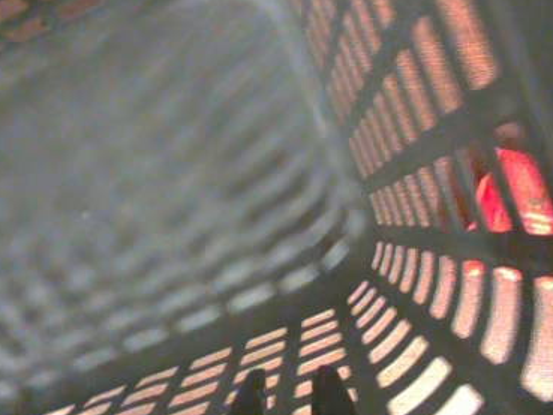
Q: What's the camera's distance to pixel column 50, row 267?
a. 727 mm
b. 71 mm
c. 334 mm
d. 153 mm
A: c
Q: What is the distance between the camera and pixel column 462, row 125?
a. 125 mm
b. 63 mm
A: a
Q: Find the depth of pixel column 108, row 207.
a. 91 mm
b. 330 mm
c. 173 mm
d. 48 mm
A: b
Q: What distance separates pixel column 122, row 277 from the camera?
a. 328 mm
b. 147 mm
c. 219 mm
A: a
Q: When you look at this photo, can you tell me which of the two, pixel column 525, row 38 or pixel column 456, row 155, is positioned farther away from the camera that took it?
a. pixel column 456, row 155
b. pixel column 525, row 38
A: a
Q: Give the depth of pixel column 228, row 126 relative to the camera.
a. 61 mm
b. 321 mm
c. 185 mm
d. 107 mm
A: b
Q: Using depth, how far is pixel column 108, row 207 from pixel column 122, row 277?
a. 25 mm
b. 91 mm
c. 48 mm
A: c
